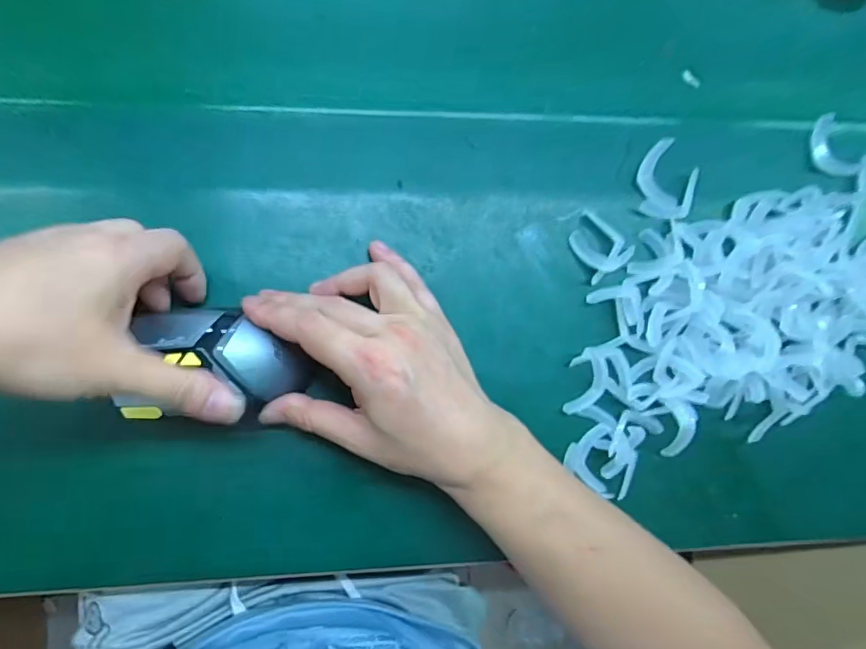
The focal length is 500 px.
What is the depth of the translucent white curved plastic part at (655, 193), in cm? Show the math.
Edges: (668, 138), (668, 221)
Actual size ≈ 5.7 cm
Apparent size = 221 - 138 = 83 px
Distance from the camera = focal length × actual size / apparent size = 500 × 5.7 / 83 = 34.3 cm
